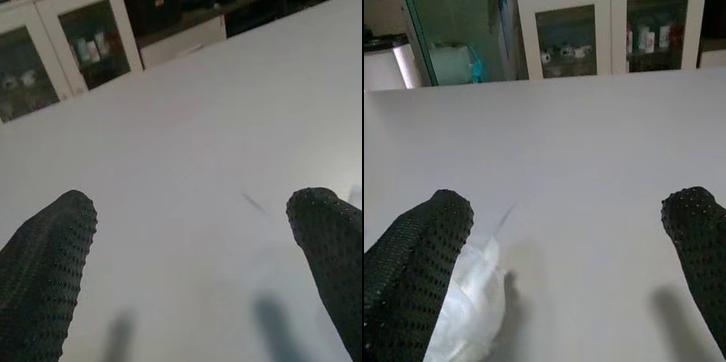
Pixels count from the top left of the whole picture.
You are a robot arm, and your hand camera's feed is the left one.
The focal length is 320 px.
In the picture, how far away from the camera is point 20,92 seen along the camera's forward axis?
39.44 inches

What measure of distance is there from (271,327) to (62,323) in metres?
0.122

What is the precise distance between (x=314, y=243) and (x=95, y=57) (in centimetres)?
116.1

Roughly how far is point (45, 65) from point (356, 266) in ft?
3.624

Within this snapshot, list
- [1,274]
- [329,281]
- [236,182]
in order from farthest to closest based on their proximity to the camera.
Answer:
[236,182]
[329,281]
[1,274]

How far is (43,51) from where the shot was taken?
3.209ft

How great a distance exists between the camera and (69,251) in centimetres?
8.0

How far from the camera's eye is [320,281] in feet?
0.283

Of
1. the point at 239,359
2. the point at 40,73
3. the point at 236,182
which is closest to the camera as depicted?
the point at 239,359

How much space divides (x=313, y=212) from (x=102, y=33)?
45.94 inches

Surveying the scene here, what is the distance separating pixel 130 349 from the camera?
0.167 m

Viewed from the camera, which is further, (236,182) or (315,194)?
(236,182)

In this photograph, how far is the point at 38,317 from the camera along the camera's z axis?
0.205ft

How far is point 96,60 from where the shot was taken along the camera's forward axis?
111.4 centimetres

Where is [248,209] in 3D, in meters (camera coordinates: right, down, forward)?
(0.047, 0.020, 0.229)

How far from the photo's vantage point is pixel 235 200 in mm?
240

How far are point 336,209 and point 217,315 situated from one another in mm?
112

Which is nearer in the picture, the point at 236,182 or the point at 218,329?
the point at 218,329

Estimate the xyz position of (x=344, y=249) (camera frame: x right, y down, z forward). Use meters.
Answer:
(0.038, 0.016, 0.076)

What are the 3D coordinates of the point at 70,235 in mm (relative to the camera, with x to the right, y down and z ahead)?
(-28, 14, 81)

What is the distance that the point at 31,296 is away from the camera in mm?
61
